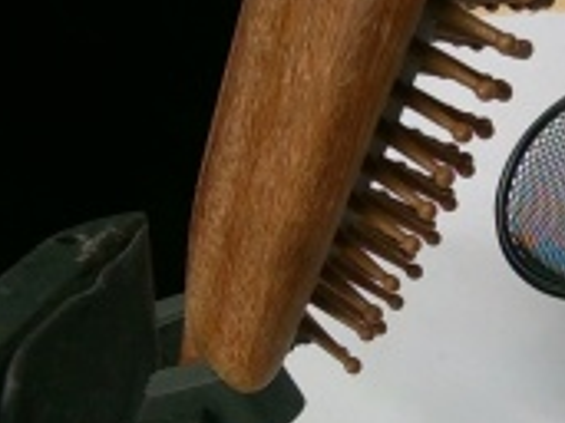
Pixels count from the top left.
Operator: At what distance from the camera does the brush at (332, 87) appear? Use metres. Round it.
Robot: Approximately 0.11 m.
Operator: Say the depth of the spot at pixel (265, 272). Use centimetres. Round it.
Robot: Approximately 12 cm.
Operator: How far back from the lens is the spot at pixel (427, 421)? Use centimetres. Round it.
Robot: Approximately 38 cm.
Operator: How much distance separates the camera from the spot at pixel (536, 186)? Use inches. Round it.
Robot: Approximately 11 in.
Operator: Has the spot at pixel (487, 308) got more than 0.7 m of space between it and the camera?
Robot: No.
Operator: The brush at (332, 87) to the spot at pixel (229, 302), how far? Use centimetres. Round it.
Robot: Approximately 4 cm.
